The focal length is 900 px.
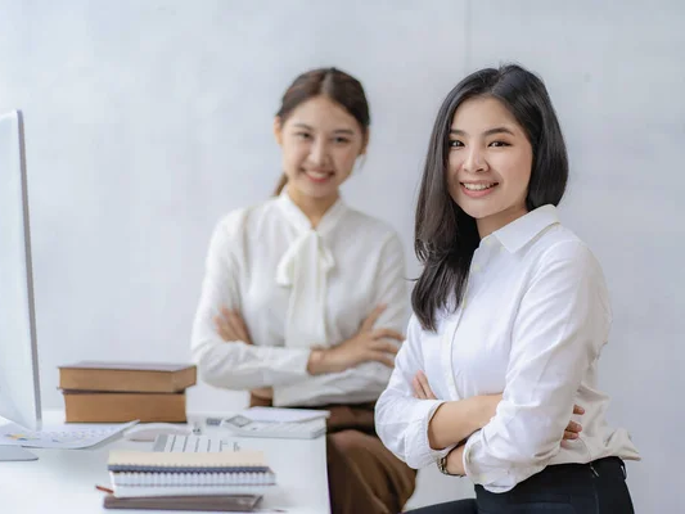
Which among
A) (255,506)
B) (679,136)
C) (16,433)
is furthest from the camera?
(679,136)

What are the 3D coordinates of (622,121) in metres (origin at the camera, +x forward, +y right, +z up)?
(3.44, 1.08, 0.52)

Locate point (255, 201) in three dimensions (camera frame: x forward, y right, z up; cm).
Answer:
(379, -37, 24)

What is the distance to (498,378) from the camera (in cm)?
171

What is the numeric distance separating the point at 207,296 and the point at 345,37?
4.85 ft

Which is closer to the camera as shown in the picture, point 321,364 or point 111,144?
point 321,364

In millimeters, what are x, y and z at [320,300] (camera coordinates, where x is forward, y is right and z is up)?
(2747, -67, -132)

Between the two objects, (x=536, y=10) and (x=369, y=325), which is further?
(x=536, y=10)

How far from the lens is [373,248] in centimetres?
283

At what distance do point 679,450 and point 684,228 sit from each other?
833 mm

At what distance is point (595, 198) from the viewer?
3.47 m

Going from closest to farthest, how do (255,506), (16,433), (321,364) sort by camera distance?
(255,506)
(16,433)
(321,364)

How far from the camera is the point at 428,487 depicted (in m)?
3.81

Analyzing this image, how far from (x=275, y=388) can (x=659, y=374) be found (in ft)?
5.19

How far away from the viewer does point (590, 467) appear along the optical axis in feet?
5.34

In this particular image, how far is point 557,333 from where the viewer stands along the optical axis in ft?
5.20

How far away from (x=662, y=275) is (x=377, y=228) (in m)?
1.22

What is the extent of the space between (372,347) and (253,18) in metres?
1.76

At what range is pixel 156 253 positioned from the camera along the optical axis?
3832 millimetres

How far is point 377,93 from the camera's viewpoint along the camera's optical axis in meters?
3.72

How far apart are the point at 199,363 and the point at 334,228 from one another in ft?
2.00

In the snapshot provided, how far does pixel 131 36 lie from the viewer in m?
3.80

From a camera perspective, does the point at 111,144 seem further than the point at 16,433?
Yes
